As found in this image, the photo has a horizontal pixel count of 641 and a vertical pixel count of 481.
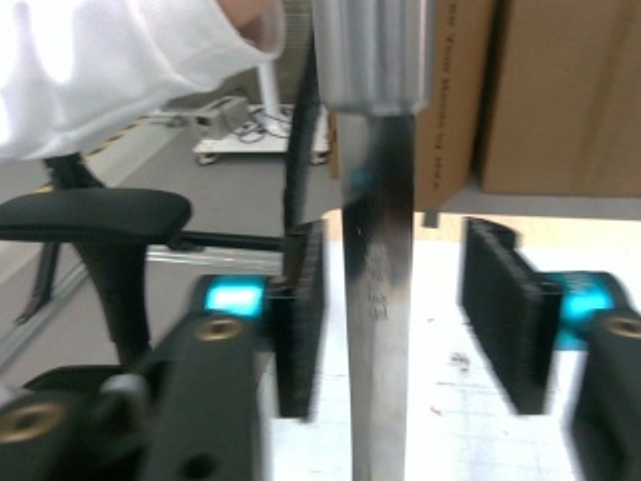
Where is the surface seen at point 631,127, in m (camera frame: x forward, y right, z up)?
(1.821, 1.379, 0.501)

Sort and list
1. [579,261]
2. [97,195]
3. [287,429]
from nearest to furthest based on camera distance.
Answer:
[287,429] < [579,261] < [97,195]

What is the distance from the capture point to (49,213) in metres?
0.531

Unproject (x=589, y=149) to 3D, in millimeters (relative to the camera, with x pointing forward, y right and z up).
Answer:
(1903, 1236, 418)

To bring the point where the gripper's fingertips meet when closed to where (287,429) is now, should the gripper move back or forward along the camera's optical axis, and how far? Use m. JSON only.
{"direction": "forward", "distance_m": 0.225}

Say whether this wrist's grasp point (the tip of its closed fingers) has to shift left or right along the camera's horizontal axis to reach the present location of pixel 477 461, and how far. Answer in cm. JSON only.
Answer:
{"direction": "right", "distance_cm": 9.6}

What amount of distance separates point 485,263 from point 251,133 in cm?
252.1

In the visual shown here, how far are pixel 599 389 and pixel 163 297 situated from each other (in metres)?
1.583

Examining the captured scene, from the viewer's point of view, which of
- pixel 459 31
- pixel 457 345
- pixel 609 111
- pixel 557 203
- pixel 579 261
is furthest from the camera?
pixel 557 203

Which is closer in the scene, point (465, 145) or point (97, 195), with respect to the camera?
point (97, 195)

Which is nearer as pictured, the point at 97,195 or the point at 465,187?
the point at 97,195

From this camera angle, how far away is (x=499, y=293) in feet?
0.287

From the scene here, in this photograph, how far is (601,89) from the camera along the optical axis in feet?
5.742

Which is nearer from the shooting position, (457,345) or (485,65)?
(457,345)

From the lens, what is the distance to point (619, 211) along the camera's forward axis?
192.5 cm

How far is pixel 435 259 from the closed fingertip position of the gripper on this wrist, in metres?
0.406

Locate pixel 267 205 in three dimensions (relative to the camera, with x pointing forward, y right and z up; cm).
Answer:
(198.1, -23.3, 15.8)

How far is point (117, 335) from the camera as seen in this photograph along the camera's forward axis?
2.121 feet

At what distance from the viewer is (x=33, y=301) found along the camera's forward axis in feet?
4.959

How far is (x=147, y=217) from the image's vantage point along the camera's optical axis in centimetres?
51.5

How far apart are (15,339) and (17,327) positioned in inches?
2.18

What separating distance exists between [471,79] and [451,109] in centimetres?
18.8

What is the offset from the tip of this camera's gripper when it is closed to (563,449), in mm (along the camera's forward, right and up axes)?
(191, 160, -146)

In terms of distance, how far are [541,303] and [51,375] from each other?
0.733m

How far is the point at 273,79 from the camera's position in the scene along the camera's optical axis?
2.665 meters

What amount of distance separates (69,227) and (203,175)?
1836 millimetres

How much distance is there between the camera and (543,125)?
6.124 ft
